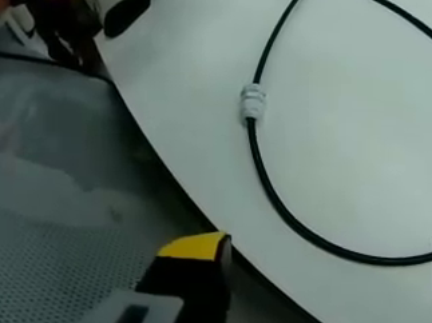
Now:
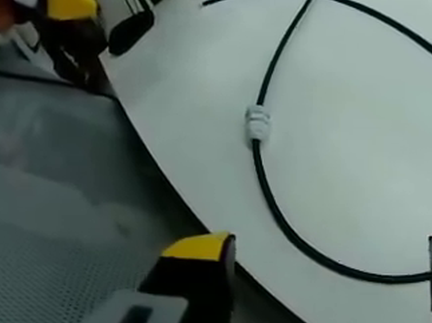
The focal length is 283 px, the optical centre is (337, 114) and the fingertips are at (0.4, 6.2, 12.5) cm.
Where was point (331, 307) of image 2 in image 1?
[327, 290]
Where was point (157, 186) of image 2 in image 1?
[150, 169]
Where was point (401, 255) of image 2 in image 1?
[399, 238]
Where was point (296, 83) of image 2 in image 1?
[292, 64]
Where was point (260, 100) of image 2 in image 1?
[256, 79]
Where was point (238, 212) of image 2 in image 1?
[233, 193]
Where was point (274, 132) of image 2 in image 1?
[269, 111]
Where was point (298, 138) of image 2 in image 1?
[294, 117]
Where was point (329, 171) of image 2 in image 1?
[325, 151]
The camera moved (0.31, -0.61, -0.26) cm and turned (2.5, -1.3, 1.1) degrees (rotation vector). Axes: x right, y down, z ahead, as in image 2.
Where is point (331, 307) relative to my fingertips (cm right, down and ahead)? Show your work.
Match in image 1: (327, 290)
Lens distortion: too large to triangulate
Depth by eye ≈ 16.1 cm
Right of the camera ≈ -0.4 cm
Down from the camera ≈ 13.3 cm
From the fingertips = (right, down, depth) − fingertips = (-0.4, 13.3, 16.1) − (0.4, 6.2, 12.5) = (-0.8, 7.1, 3.6) cm
Would closing now pinch that exact spot? no
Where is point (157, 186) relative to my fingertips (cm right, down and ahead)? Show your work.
Match in image 1: (150, 169)
Lens distortion: too large to triangulate
Depth by eye ≈ 24.5 cm
Right of the camera ≈ -18.8 cm
Down from the camera ≈ 7.6 cm
From the fingertips = (right, down, depth) − fingertips = (-18.8, 7.6, 24.5) − (0.4, 6.2, 12.5) = (-19.2, 1.4, 12.0) cm
Would closing now pinch that exact spot? no
